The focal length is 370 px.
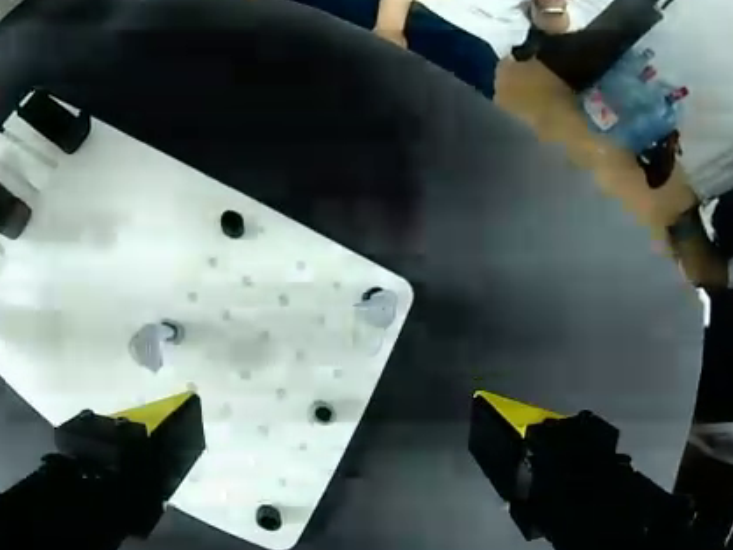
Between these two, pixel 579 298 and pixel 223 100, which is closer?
pixel 223 100

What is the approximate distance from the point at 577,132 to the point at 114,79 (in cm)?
181.2

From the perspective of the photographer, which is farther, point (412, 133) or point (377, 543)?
point (412, 133)

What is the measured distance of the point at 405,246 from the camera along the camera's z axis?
21.3 cm

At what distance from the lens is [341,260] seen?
0.630 feet

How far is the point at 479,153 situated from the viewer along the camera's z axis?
0.25m

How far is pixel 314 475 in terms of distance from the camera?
0.530ft

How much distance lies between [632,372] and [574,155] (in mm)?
1476

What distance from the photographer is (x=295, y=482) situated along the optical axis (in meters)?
0.16

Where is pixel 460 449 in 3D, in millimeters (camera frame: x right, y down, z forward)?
(54, 100, 192)

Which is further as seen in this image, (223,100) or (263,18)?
(263,18)

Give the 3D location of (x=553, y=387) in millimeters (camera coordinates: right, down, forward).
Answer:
(126, 76, 219)

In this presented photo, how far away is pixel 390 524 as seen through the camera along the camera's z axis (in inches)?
6.70

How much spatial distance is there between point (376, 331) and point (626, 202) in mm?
1817

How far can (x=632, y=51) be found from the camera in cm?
119.6

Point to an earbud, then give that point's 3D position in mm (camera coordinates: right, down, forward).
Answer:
[374, 305], at (4, 16, 190)

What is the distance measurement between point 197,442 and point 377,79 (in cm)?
24.9

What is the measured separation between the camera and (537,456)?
0.07 meters
